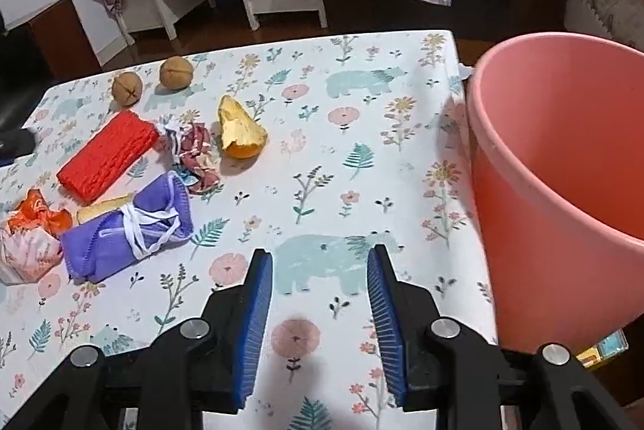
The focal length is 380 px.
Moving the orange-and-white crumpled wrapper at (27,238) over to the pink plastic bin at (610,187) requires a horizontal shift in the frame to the right.
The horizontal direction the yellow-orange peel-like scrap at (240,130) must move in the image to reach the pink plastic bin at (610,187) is right.
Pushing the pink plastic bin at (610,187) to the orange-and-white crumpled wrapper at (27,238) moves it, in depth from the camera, closer
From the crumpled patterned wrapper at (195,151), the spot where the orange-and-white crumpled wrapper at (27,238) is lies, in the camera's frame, 108 mm left, 59 mm down and 64 mm back.
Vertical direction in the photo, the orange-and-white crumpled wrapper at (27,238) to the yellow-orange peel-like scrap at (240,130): up.
